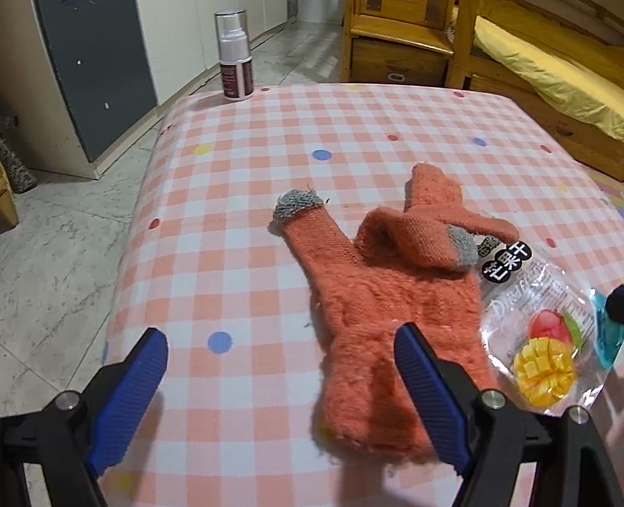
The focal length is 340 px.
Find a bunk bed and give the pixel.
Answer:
(581, 84)

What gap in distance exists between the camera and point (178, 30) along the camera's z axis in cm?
101.7

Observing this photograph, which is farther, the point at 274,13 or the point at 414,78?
the point at 274,13

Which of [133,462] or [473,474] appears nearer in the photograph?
[473,474]

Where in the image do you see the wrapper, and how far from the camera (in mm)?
(537, 331), 147 mm

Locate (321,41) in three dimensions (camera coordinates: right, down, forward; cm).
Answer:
(8.7, -132.3, 182.0)

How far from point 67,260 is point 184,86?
34.65 inches

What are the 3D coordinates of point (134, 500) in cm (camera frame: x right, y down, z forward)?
(-7.2, 10.7, 10.0)

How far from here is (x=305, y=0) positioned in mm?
2080

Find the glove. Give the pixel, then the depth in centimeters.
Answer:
[385, 292], 15.1 centimeters

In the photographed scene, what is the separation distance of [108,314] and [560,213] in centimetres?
77.1

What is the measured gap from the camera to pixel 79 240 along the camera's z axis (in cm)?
73.8

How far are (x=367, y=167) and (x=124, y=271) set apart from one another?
0.610ft

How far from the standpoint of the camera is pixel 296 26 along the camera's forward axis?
209.6cm

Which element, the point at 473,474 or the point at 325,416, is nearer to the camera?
the point at 473,474

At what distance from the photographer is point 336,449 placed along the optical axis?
0.123 meters

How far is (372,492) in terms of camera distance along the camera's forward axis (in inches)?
4.37

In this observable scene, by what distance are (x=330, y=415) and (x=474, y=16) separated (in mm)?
1324

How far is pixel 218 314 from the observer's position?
163mm

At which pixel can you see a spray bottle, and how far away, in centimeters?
(234, 57), 28.3 centimeters

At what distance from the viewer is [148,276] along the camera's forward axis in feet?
0.584
